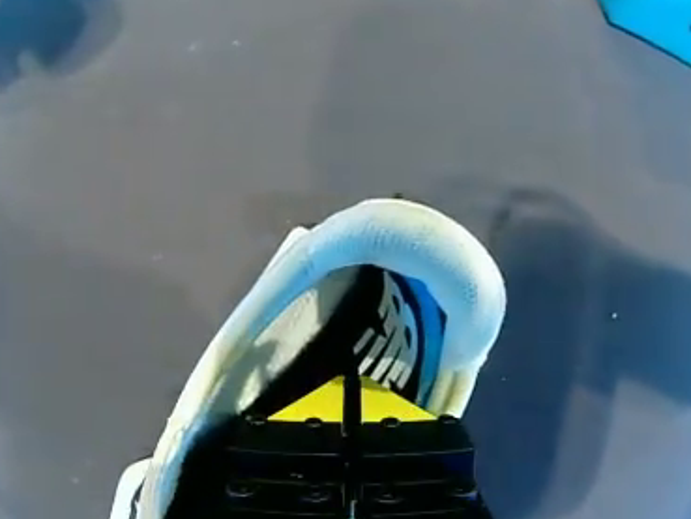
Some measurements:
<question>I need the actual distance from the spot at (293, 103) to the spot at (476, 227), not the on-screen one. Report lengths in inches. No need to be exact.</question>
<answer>~5 inches</answer>
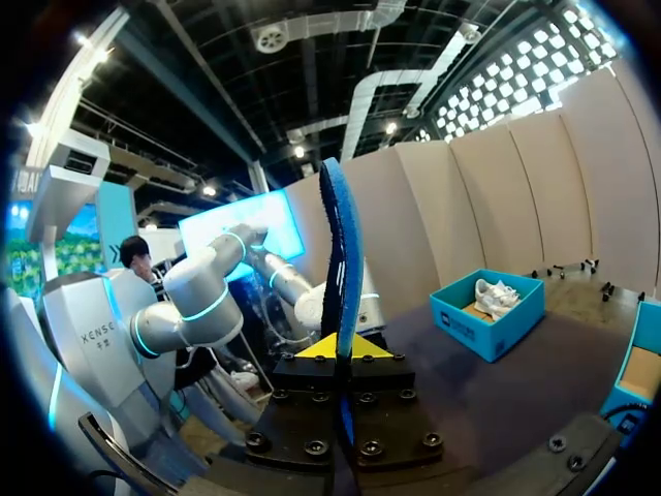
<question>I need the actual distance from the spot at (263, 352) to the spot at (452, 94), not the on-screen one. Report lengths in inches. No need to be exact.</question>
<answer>~264 inches</answer>
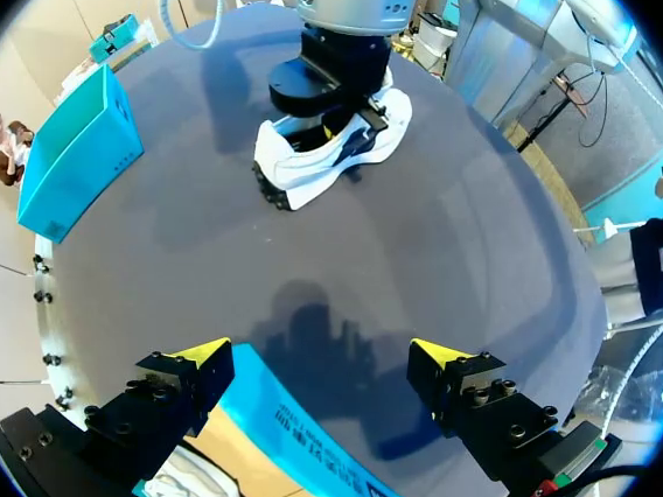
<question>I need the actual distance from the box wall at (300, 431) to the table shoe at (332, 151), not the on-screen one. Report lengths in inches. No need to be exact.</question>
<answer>~12 inches</answer>
